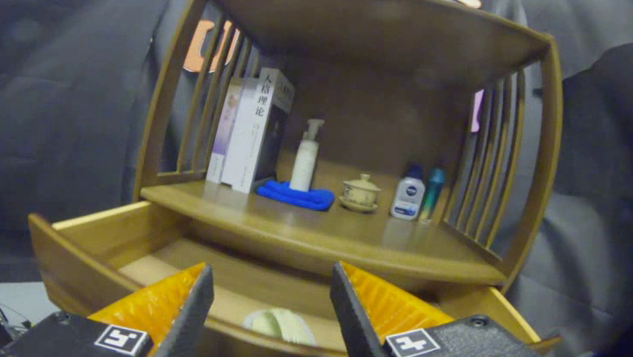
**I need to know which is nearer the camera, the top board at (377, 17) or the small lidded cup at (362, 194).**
The top board.

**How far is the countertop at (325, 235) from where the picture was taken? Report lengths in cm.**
Around 37.7 centimeters.

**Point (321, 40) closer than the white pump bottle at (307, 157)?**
Yep.

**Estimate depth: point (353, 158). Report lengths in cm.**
Around 65.0 centimeters.

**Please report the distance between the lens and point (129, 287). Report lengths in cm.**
Around 17.0 centimeters.

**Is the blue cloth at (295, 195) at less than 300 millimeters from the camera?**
Nope.

